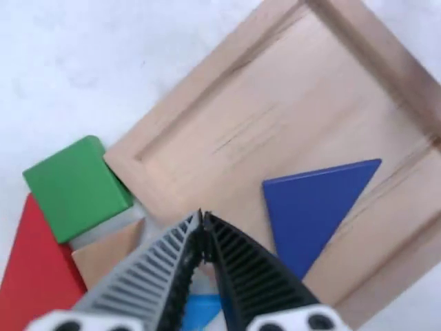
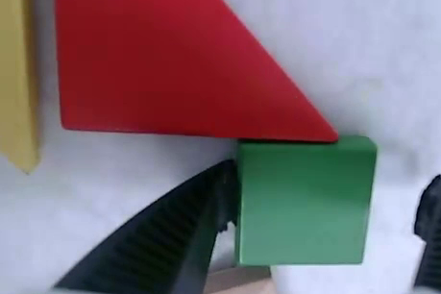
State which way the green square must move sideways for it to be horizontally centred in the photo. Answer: Left
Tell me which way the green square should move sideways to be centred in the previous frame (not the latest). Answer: Right
